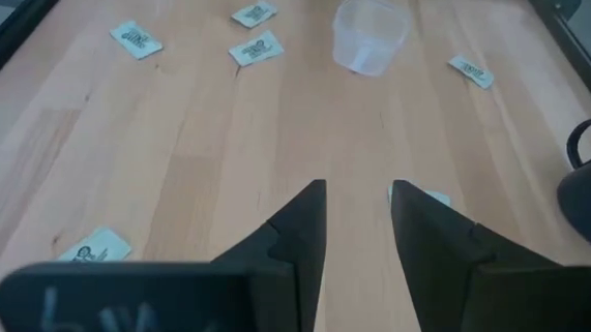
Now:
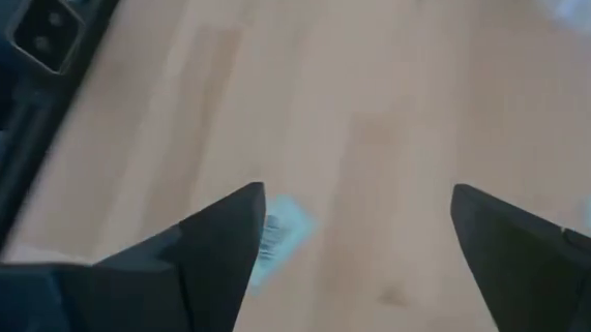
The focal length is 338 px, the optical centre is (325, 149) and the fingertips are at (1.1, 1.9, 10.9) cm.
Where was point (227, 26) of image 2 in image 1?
[69, 107]
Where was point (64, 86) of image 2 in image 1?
out of view
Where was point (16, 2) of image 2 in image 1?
out of view
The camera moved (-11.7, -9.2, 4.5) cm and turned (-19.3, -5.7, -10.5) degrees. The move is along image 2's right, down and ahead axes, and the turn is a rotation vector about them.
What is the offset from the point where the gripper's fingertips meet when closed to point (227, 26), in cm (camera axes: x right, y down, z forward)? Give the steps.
Same point in image 1: (69, 107)
Lens distortion: small
Corrected for the turn = (69, 107) rotated by (19.3, 5.7, 10.5) degrees = (113, -59)
Disparity in x = 113 - 227 = -114 px
Pixels from centre = 113 - 325 = -212 px
Depth = (focal length * move right - pixels from centre * move ahead) / disparity = (338 * (-11.7) - (-212) * 4.5) / (-114) = (-3954.6 - (-954)) / (-114) = -3000.6 / (-114) = 26.3 cm
Right of the camera = (x - centre x) * depth / focal length = (227 - 325) * 26.3 / 338 = -7.6 cm
Down from the camera = (y - centre y) * depth / focal length = (26 - 149) * 26.3 / 338 = -9.6 cm
Offset = (right, down, depth) - fingertips = (-7.6, -9.6, 26.3) - (1.1, 1.9, 10.9) = (-8.7, -11.5, 15.4) cm
Between the fingers? no
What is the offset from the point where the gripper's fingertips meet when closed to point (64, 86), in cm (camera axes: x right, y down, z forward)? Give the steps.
Same point in image 1: out of view, so can't triangulate
Depth by eye ~ 21.9 cm
Right of the camera ~ -17.1 cm
Down from the camera ~ -4.1 cm
Offset = (right, down, depth) - fingertips = (-17.1, -4.1, 21.9) - (1.1, 1.9, 10.9) = (-18.2, -6.0, 11.0) cm
Between the fingers? no
